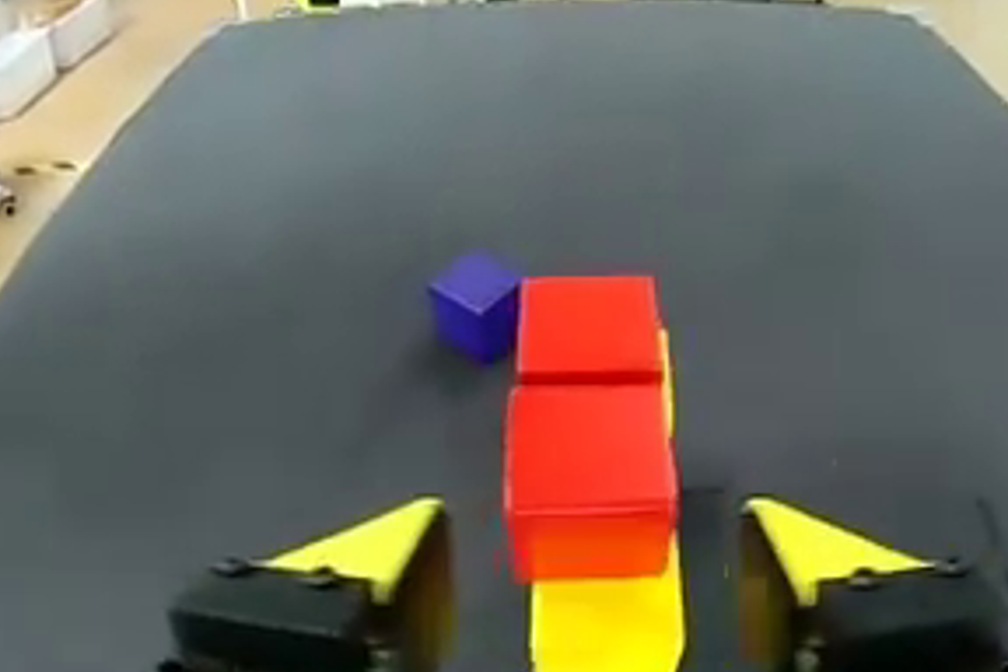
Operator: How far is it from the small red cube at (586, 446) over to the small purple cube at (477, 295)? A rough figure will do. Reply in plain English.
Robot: About 171 mm, straight-line.
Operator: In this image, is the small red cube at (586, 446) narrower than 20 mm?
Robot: nope
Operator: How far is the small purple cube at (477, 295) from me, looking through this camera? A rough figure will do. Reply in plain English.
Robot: It's about 297 mm away.
